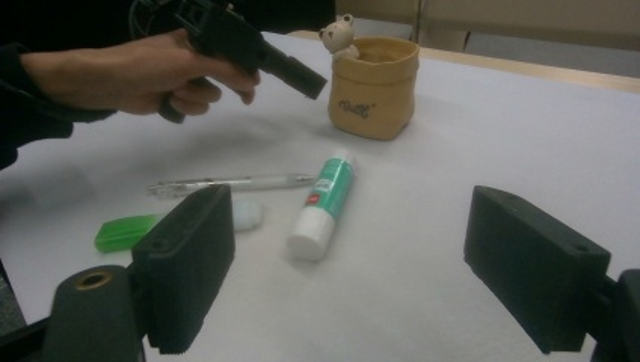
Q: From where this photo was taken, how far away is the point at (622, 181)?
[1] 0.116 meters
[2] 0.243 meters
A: [2] 0.243 meters
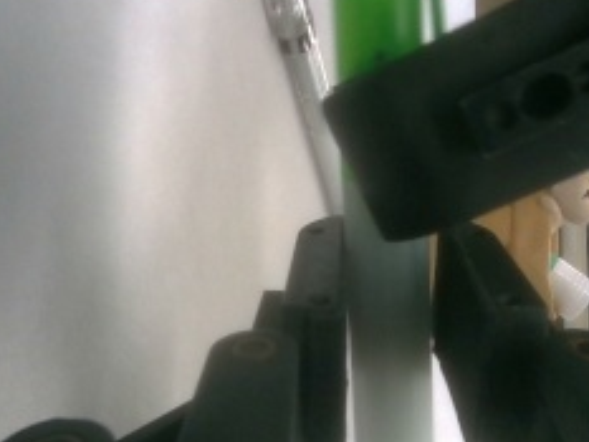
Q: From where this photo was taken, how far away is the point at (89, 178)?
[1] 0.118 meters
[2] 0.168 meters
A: [1] 0.118 meters
